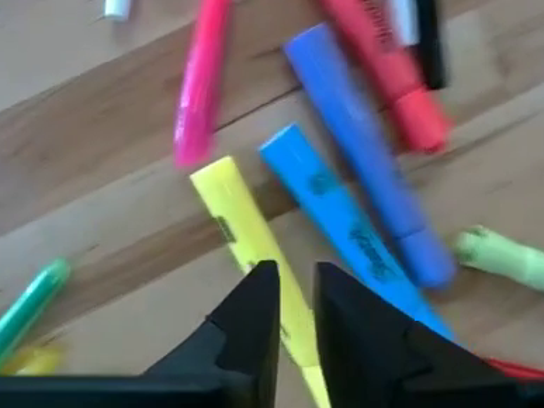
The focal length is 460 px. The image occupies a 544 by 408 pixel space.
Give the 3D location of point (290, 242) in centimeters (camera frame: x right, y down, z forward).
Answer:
(0.8, 1.7, 20.1)

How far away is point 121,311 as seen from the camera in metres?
0.192

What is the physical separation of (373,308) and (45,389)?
59mm

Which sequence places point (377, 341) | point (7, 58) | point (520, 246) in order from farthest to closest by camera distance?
point (520, 246)
point (7, 58)
point (377, 341)

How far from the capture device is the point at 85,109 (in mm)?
182

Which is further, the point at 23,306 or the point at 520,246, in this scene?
the point at 520,246

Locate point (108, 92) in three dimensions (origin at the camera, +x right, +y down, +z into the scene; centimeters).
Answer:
(-6.6, -4.5, 18.3)

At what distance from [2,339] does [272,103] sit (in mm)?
147

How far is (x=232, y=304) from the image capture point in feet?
0.263

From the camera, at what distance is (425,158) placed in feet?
0.678

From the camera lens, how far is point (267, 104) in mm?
194

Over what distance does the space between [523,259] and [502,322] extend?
3.8cm

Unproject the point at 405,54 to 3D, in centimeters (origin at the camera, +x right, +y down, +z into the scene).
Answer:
(5.5, -6.2, 19.0)

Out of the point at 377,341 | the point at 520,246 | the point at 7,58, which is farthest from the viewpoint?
the point at 520,246

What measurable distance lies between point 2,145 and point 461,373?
0.604 feet

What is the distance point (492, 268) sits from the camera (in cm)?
20.3

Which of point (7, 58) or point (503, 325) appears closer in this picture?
point (7, 58)

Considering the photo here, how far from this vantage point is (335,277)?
9.7 centimetres

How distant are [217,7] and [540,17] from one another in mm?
146

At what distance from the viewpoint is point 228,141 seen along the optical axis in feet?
0.630

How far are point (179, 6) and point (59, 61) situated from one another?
53 mm

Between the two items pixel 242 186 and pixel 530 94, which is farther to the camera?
pixel 530 94

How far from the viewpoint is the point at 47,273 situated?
182mm
